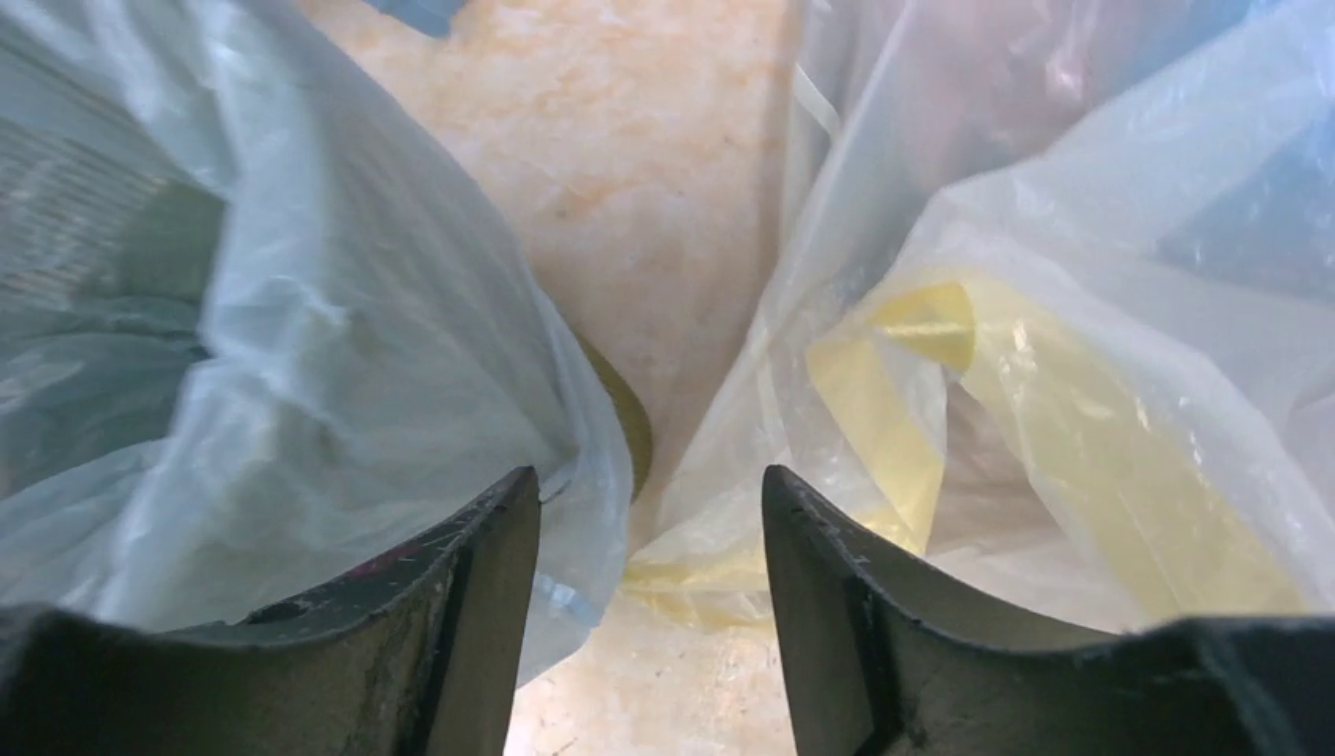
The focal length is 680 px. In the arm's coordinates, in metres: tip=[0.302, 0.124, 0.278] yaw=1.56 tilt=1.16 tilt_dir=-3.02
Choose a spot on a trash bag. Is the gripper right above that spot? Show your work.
Trash bag: at (293, 361)
Spot straight below the gripper: (783, 535)
Gap right in the image ~ -0.063 m
Gap up in the image ~ 0.020 m
Image right, in the arm's axes = (cos(yaw), sin(yaw)) = (cos(1.56), sin(1.56)) = (0.011, 1.000)
Image up, in the arm's axes = (-sin(yaw), cos(yaw)) = (-1.000, 0.011)
Move = gap right * image right + gap up * image up = -0.063 * (0.011, 1.000) + 0.020 * (-1.000, 0.011) = (-0.021, -0.063) m
Target = tip + move = (0.302, 0.124) + (-0.021, -0.063) = (0.281, 0.061) m
Distance to move = sqrt((-0.021)**2 + (-0.063)**2) = 0.066 m
Lined up (within 0.02 m)? 0.066 >= 0.02, so no
